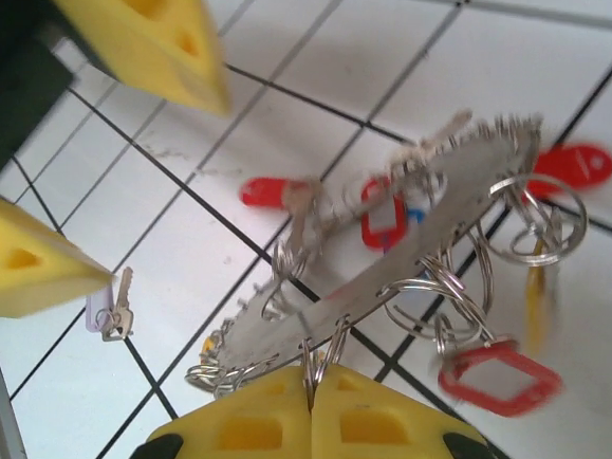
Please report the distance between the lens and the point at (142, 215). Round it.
12 inches
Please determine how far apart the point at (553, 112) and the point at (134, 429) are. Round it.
11 inches
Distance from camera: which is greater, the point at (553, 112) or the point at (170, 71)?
the point at (553, 112)
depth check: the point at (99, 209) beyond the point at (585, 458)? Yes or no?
yes
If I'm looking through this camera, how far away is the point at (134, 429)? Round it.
9 inches
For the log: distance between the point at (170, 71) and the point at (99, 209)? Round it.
11 inches
